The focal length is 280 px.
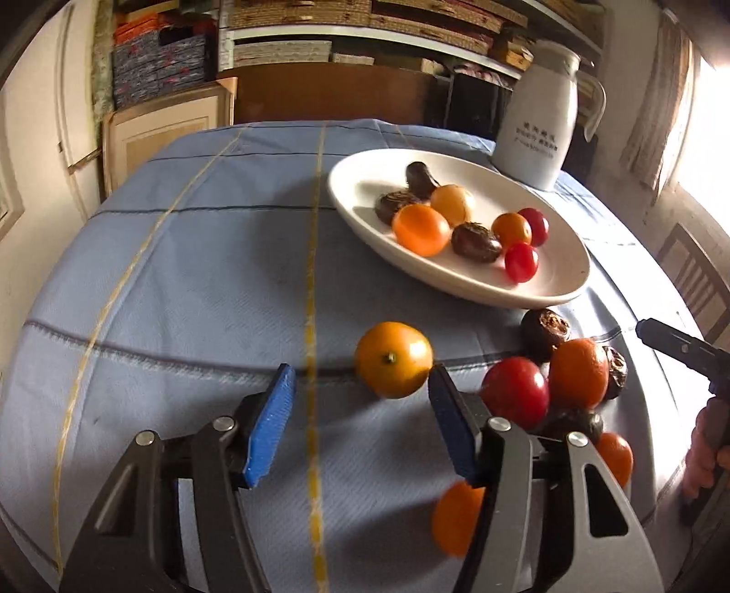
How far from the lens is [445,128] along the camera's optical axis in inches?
39.09

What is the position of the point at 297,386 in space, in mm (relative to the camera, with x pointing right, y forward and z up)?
(-33, 136, -44)

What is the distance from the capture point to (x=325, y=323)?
0.165 metres

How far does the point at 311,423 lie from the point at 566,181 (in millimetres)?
710

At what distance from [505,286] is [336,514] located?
0.606ft

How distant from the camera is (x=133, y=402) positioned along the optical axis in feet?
0.357

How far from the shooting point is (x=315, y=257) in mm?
204

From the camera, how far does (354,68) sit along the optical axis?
0.832 metres

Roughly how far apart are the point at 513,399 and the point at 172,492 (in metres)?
0.136

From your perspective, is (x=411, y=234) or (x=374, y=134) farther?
(x=374, y=134)

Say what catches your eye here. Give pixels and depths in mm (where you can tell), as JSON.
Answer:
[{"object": "orange kumquat", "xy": [393, 359], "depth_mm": 113}, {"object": "blue checked cloth", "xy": [205, 274], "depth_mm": 180}, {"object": "white thermos jug", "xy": [539, 123], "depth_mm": 336}, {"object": "white oval plate", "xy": [561, 278], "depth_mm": 198}, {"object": "chair", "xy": [694, 274]}, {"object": "red tomato", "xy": [516, 392], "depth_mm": 108}]

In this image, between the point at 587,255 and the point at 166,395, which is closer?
the point at 166,395

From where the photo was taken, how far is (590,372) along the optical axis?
11.0 centimetres

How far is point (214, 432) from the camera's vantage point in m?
0.071

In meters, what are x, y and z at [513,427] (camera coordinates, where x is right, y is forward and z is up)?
(0.046, 0.070, -0.038)

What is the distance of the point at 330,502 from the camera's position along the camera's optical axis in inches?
3.86

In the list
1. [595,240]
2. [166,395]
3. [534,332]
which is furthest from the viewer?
[595,240]

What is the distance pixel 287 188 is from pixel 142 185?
214 millimetres
